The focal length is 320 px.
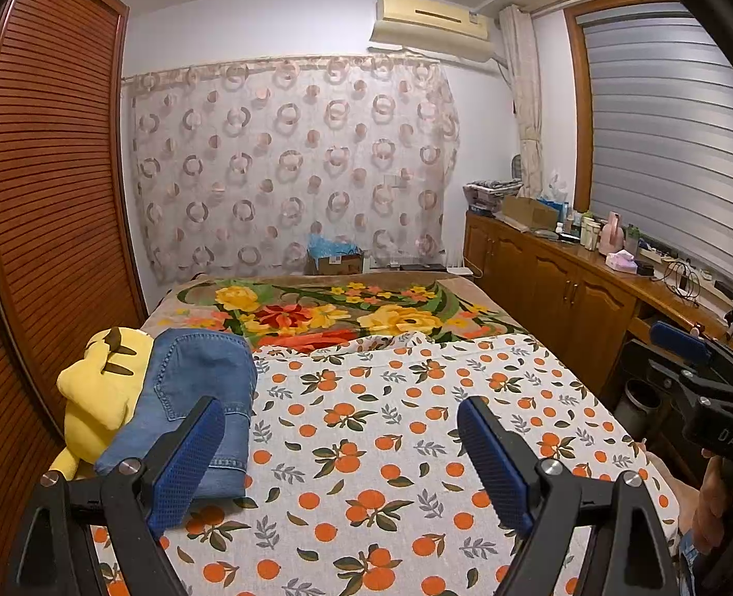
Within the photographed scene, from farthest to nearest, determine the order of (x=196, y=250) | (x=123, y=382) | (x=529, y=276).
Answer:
(x=196, y=250) > (x=529, y=276) > (x=123, y=382)

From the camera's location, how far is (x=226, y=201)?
1.867 m

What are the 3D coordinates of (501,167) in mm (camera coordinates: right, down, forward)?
(1047, -1010, 2175)

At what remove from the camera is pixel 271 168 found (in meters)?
1.863

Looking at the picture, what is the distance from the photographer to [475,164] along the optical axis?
2137 mm

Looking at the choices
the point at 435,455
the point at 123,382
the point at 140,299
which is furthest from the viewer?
the point at 140,299

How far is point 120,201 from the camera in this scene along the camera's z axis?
0.914 meters

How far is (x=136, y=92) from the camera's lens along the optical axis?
1.382 metres

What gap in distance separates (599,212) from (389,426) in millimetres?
1929

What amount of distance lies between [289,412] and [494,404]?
27.3 cm

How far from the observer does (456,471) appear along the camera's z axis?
0.299 metres

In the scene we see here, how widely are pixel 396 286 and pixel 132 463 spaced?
144.4 cm

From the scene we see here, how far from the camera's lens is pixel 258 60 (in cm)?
154.5

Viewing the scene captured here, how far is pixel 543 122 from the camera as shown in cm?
173.2

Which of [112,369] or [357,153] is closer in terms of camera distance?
[112,369]

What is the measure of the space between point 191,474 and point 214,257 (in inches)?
85.28

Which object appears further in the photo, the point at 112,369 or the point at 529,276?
the point at 529,276

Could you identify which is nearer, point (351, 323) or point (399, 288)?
point (351, 323)

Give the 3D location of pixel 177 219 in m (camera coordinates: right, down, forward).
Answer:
(-1.241, -0.545, 1.822)

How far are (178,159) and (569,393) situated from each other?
7.298ft

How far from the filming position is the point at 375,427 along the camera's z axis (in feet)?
1.180

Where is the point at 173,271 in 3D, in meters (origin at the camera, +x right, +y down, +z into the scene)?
(-1.336, -0.202, 1.947)

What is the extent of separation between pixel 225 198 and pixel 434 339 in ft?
5.214
